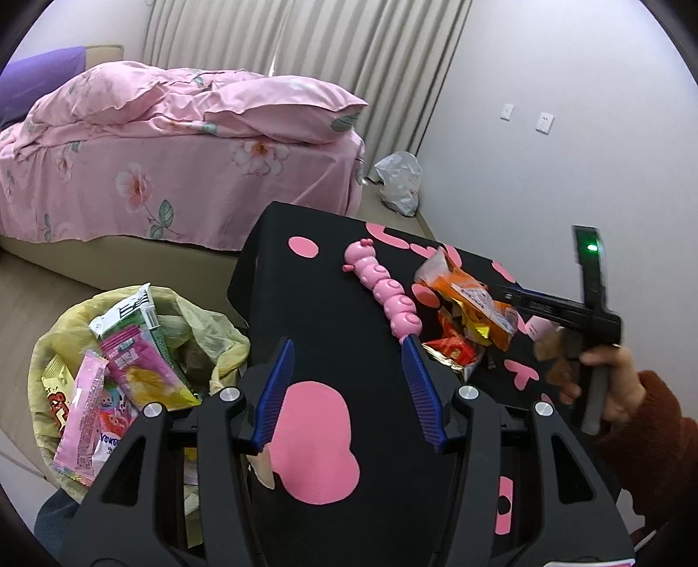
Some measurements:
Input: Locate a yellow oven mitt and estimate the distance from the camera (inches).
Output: Not in this picture.
Input: Please determine whether the spot at (x=411, y=240) is closer to the camera than the yellow bag located at (x=131, y=371).
Output: No.
